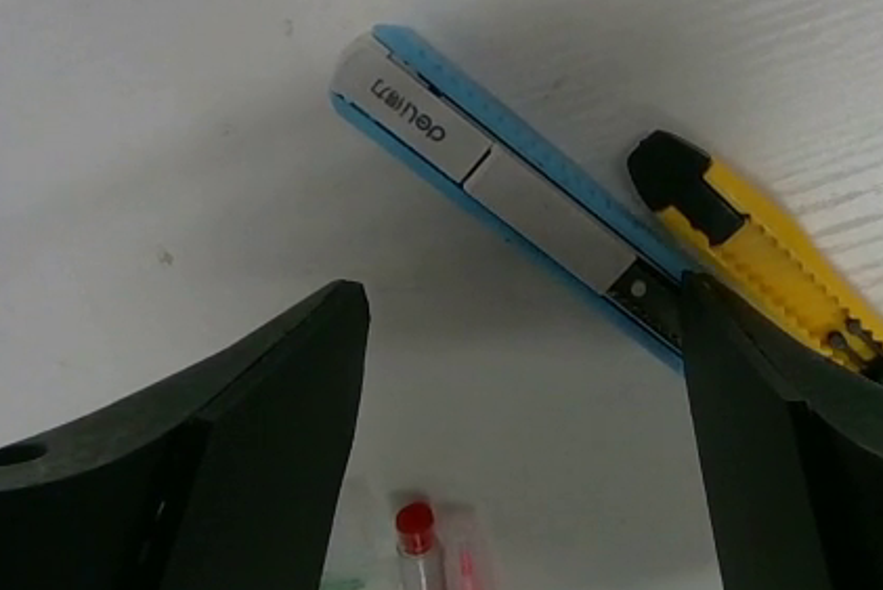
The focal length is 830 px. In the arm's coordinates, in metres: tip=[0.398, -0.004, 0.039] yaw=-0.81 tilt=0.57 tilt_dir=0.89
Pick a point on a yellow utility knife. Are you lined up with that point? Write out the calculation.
Yellow utility knife: pixel (754, 244)
Where the gripper would land: (529, 267)
Offset right in the image ≈ 0.041 m
Offset up in the image ≈ 0.008 m
Image right, in the arm's axes = (cos(yaw), sin(yaw)) = (cos(-0.81), sin(-0.81)) = (0.689, -0.724)
Image up, in the arm's axes = (-sin(yaw), cos(yaw)) = (0.724, 0.689)
Move = offset right * image right + offset up * image up = 0.041 * (0.689, -0.724) + 0.008 * (0.724, 0.689) = (0.034, -0.024) m
Target = tip + move = (0.398, -0.004) + (0.034, -0.024) = (0.432, -0.028) m
Distance to move = sqrt(0.034^2 + (-0.024)^2) = 0.042 m
Lined up (within 0.02 m)? 0.042 >= 0.02, so no
